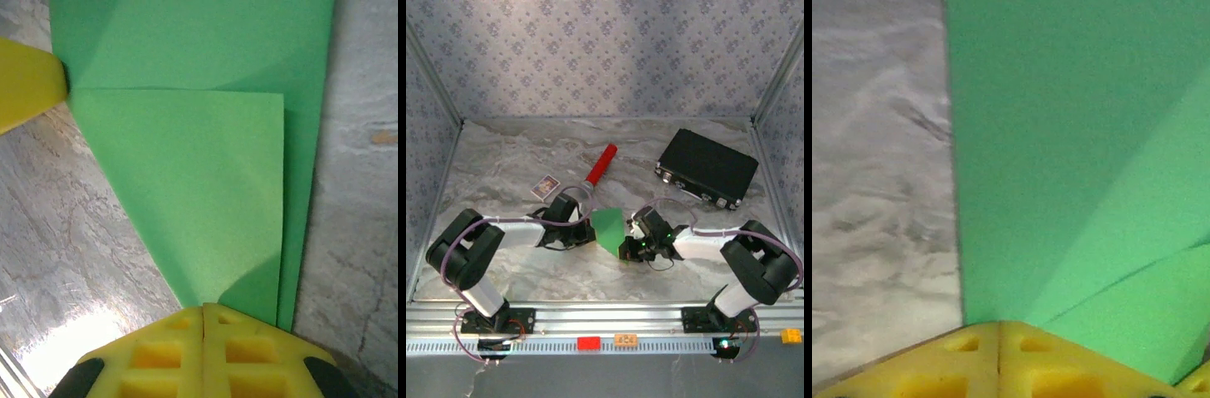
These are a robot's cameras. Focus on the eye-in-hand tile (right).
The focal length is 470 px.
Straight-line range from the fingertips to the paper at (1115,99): 2.2 inches.
